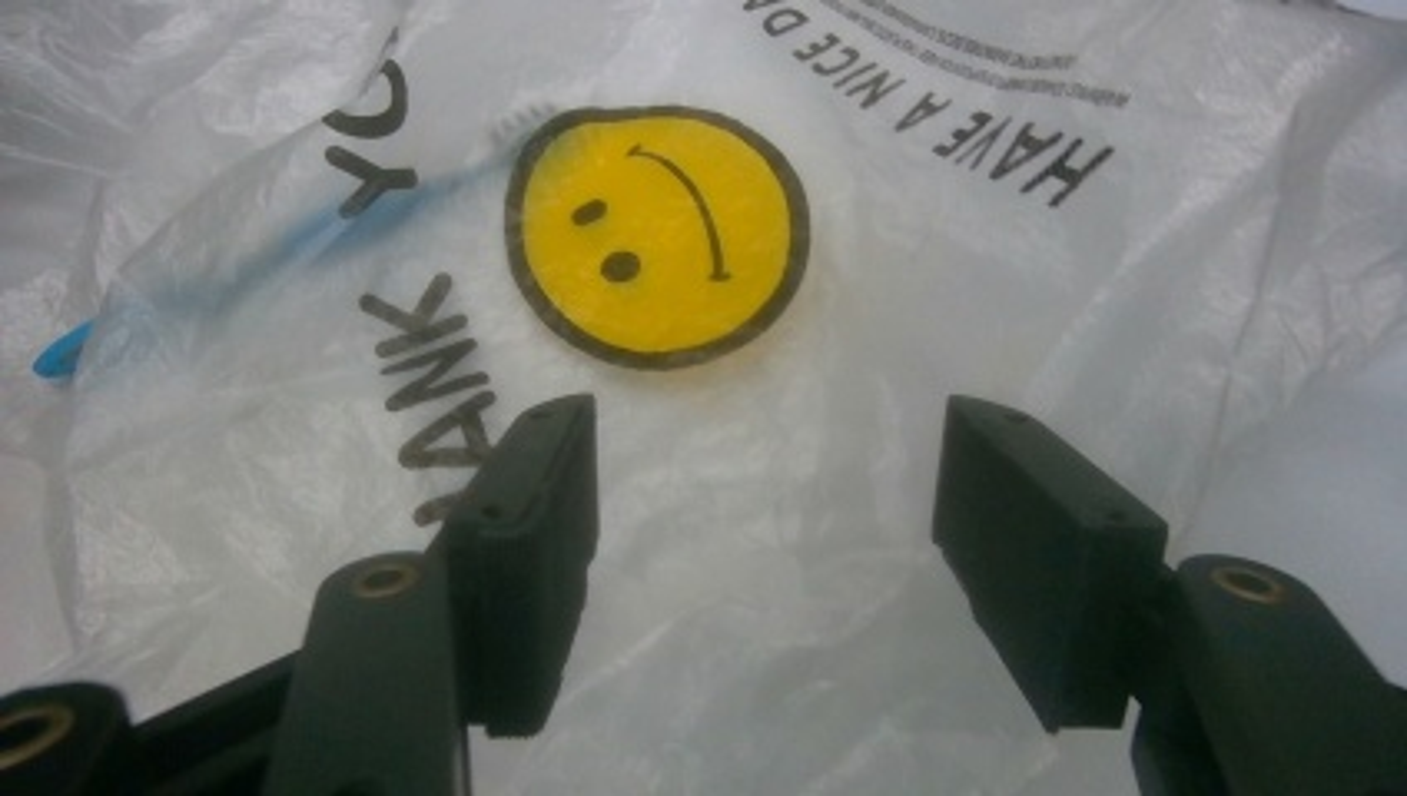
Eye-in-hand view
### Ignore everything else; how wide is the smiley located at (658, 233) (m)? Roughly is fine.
0.10

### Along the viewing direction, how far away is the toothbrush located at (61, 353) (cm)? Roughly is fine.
23

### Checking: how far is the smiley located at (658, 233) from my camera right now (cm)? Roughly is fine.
23

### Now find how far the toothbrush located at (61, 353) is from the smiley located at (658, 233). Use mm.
193

